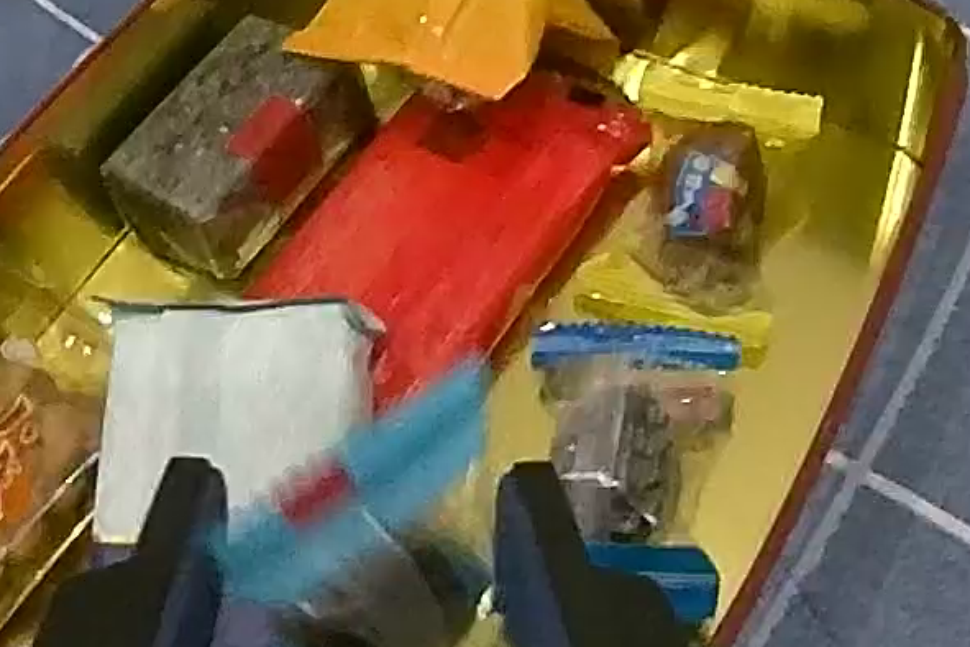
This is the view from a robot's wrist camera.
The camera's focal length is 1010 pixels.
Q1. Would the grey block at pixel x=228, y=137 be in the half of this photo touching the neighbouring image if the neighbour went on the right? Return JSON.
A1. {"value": "no"}

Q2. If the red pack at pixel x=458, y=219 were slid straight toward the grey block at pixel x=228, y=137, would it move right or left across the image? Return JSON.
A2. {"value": "left"}

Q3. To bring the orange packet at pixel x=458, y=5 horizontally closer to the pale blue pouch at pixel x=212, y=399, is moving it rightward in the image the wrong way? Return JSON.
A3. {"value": "yes"}

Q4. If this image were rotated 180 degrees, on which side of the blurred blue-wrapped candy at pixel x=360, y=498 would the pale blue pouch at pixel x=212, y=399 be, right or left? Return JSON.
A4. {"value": "right"}

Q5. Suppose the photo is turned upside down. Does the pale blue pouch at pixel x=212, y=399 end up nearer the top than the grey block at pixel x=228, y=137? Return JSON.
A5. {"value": "yes"}

